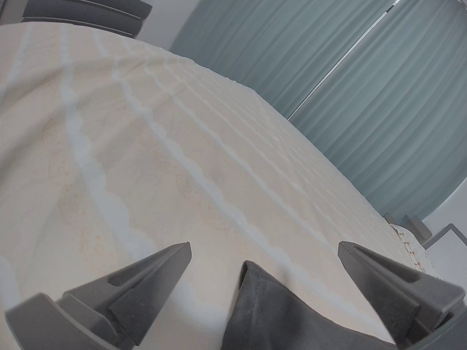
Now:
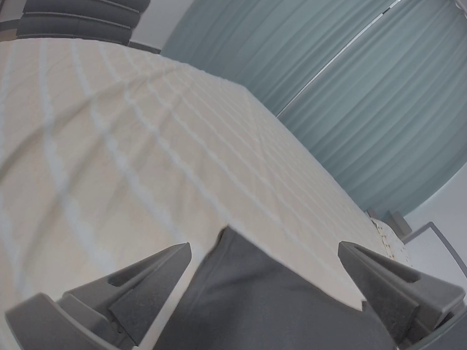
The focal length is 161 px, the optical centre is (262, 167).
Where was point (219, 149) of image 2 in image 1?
[238, 144]
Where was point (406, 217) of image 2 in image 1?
[424, 220]
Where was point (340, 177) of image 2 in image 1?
[356, 182]
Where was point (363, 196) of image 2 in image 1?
[381, 201]
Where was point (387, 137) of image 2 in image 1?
[403, 137]
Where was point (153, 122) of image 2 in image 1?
[145, 103]
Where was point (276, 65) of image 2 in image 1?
[284, 67]
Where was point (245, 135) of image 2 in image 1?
[264, 133]
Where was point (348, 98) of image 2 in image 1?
[360, 98]
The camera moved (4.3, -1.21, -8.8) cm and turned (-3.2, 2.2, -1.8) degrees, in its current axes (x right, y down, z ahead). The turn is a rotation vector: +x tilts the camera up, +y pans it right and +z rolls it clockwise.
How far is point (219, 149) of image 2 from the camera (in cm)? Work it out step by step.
Same point in image 1: (238, 144)
Lens distortion: small
Corrected for the turn = (238, 144) rotated by (3.2, -2.2, 1.8) degrees = (232, 134)
Shift in y = 134 - 149 = -15 px
Pixels from centre = 134 - 167 = -33 px
Depth = (focal length · move down - pixels from centre · move ahead) / shift = (161 · (-1.21) - (-33) · (-8.8)) / (-15) = (-194.81 - 290.4) / (-15) = -485.21 / (-15) = 32.3 cm
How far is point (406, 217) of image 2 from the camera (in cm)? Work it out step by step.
Same point in image 1: (424, 220)
Lens distortion: too large to triangulate
Depth by eye ≈ 136.5 cm
